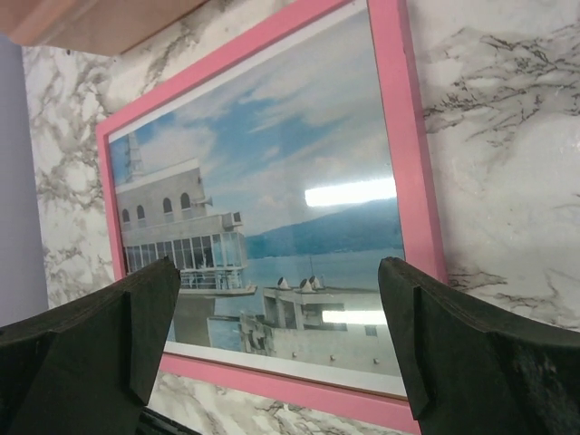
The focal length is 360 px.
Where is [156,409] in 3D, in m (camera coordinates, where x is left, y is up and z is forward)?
(0.191, -0.266, 0.493)

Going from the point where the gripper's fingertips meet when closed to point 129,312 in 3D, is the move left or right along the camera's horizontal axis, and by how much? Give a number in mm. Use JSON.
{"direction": "left", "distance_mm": 42}

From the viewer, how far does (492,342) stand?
6.7 cm

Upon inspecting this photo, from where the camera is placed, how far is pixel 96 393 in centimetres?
8.7

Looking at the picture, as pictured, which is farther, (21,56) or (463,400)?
(21,56)

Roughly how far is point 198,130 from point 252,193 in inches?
3.94

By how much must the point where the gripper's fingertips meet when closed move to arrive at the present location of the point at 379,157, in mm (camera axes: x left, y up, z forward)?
(-69, 65, 111)

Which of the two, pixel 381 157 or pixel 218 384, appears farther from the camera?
pixel 218 384

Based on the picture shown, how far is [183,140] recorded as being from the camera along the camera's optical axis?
1.292ft

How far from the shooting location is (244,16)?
34.2cm

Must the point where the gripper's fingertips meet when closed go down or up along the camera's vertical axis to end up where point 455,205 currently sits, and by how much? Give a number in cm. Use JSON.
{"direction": "up", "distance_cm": 2.9}

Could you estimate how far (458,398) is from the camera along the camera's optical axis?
0.267ft

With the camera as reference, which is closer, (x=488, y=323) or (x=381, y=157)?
(x=488, y=323)

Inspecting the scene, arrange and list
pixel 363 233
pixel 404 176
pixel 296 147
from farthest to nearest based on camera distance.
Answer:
1. pixel 296 147
2. pixel 363 233
3. pixel 404 176

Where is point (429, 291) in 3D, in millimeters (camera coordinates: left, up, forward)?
(-39, -21, 101)

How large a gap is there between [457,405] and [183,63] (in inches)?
16.56

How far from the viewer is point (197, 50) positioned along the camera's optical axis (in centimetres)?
38.6

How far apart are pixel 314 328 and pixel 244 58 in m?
0.25

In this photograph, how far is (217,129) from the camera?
35.9cm

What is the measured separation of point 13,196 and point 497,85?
2.839 ft

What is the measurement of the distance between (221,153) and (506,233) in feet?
0.85

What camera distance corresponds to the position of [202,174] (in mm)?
379

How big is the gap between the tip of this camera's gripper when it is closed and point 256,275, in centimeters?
19.8

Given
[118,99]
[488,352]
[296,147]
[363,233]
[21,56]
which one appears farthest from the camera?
[21,56]

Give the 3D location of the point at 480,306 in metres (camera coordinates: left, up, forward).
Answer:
(-0.048, -0.022, 0.090)

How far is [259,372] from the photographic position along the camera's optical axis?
34.9 cm

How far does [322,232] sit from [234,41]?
195mm
